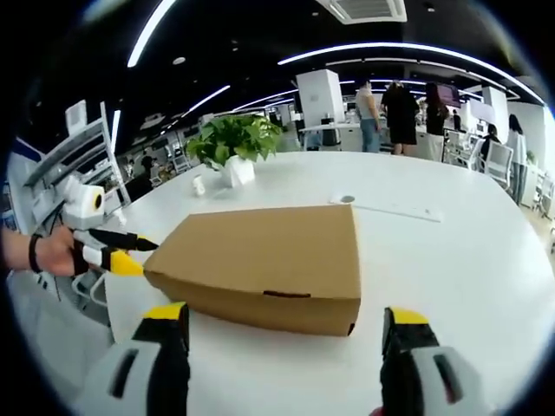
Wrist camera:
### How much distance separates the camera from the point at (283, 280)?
Looks like 156 mm.

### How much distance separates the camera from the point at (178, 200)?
Looks like 761 mm.

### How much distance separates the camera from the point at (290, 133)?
Looks like 5276 mm.

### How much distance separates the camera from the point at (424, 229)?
Looks like 291 mm.

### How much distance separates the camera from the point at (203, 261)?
Looks like 198 mm.

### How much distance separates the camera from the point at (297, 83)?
Looks like 4431 mm.

